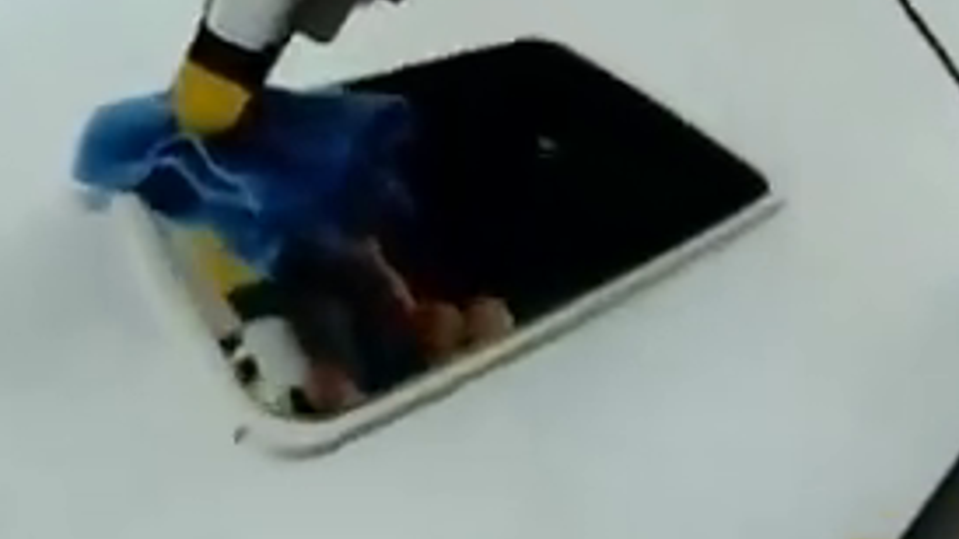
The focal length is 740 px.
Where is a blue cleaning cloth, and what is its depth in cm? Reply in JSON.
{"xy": [302, 173], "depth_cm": 25.9}
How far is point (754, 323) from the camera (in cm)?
23.4
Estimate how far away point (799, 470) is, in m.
0.187
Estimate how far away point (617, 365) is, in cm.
22.0
